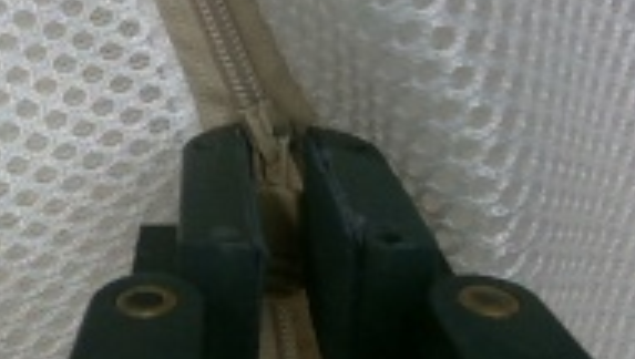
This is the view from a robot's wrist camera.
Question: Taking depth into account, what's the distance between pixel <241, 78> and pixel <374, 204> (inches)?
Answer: 1.3 inches

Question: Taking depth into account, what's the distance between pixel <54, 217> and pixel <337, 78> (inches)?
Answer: 1.7 inches

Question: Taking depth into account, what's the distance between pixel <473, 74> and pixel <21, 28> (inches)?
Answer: 2.3 inches

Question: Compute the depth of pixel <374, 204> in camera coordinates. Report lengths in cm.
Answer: 7.8 centimeters

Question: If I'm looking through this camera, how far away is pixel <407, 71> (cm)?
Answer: 9.5 centimeters

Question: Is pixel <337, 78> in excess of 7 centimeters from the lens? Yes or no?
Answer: Yes

